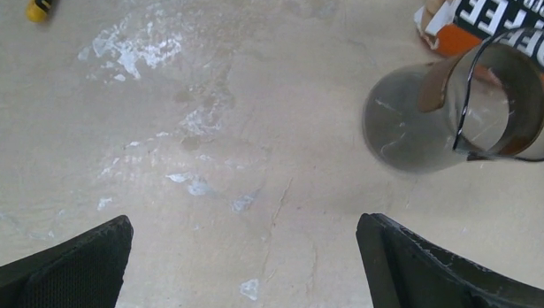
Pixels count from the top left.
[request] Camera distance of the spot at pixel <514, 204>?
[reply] The spot at pixel <514, 204> sits about 33 cm away.
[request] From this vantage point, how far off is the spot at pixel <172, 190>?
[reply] Roughly 30 cm from the viewpoint.
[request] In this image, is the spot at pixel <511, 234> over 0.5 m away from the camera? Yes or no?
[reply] no
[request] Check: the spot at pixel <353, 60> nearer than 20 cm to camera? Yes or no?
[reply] no
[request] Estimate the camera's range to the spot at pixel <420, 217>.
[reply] I'd say 32 cm.
